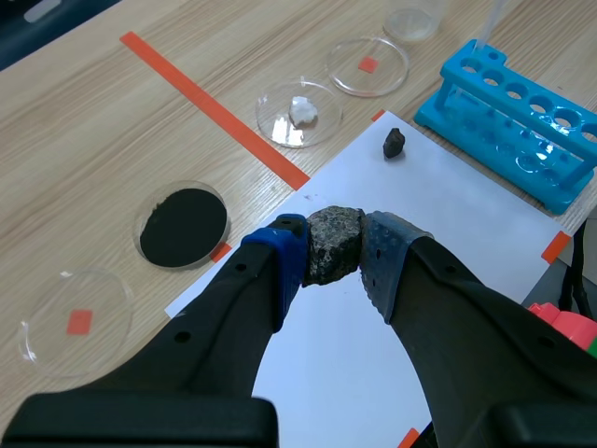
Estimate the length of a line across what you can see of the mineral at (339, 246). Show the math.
Real span ≈ 1.9 cm
Edges: (309, 245), (361, 247)
Span in pixels = √((361 - 309)² + (247 - 245)²) = 52 px
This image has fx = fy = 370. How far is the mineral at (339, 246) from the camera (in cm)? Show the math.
Distance from the camera = focal length · real span / span in pixels = 370 · 1.9 / 52 = 13.5 cm
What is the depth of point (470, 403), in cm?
8.4
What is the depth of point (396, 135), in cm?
35.0
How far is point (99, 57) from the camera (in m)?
0.44
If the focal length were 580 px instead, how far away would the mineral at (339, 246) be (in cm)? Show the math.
Distance from the camera = focal length · real span / span in pixels = 580 · 1.9 / 52 = 21.2 cm
